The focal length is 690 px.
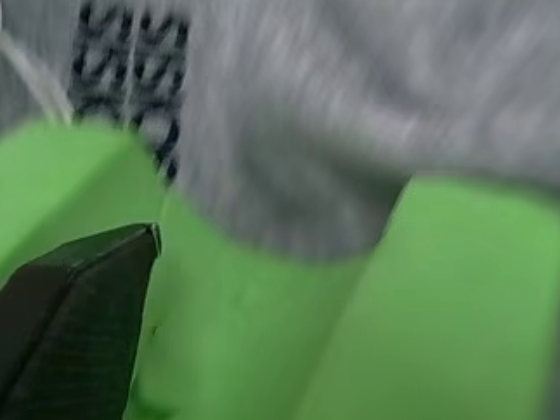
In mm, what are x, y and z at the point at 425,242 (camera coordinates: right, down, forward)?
(19, 4, 88)

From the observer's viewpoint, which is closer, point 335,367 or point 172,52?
point 335,367

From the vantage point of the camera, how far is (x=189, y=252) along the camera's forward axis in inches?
4.63

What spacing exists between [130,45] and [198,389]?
0.241 feet

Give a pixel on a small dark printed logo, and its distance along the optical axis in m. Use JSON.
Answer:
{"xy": [134, 84], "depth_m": 0.140}

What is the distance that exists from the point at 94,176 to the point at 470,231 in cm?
5.8

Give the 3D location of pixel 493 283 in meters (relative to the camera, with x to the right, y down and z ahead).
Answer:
(0.027, 0.009, 0.084)

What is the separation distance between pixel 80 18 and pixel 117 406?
8.8 cm

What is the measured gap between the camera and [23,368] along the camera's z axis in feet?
0.21

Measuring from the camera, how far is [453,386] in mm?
73

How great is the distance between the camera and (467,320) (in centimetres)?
8.0

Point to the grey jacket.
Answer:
(520, 49)

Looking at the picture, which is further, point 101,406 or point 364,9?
point 364,9

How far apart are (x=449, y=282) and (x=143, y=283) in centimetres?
4.0

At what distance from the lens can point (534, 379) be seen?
0.251 ft

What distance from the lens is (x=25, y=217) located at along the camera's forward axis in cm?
9.9

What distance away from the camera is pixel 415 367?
0.247 feet

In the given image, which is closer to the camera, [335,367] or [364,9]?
[335,367]

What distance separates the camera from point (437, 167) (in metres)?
0.11
